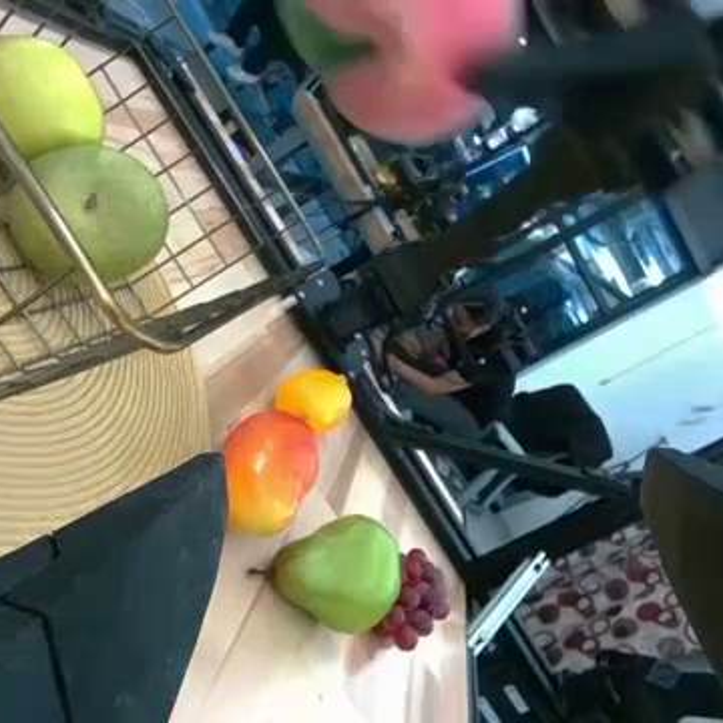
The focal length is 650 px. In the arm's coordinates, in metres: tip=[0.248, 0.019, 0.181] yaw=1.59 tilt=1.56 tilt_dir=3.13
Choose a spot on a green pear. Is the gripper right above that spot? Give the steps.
Green pear: at (336, 571)
Spot straight below the gripper: left of the image
Error right in the image ≈ 0.167 m
Error up in the image ≈ 0.243 m
Image right, in the arm's axes = (cos(yaw), sin(yaw)) = (cos(1.59), sin(1.59)) = (-0.019, 1.000)
Image up, in the arm's axes = (-sin(yaw), cos(yaw)) = (-1.000, -0.019)
Move = error right × image right + error up × image up = 0.167 × (-0.019, 1.000) + 0.243 × (-1.000, -0.019) = (-0.246, 0.162) m
Goal = tip + move = (0.248, 0.019) + (-0.246, 0.162) = (0.002, 0.181) m
Length of the move = √((-0.246)² + 0.162²) = 0.295 m
Lined up (within 0.02 m)? 0.295 ≥ 0.02, so no
